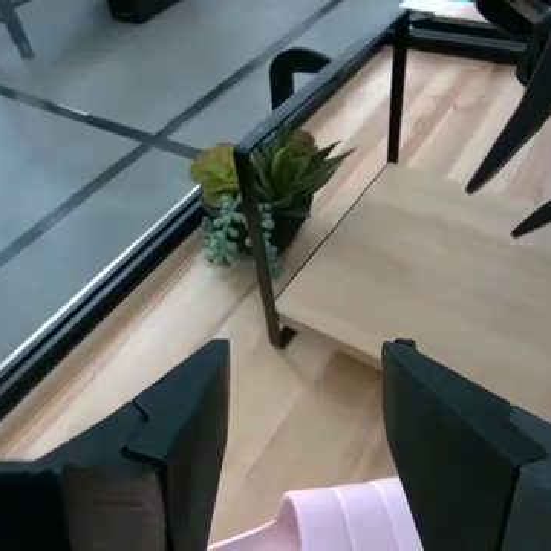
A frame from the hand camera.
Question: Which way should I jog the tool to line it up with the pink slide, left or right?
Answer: Right.

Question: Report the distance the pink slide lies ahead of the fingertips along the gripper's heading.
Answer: 9.5 cm.

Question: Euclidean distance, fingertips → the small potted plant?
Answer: 29.7 cm.

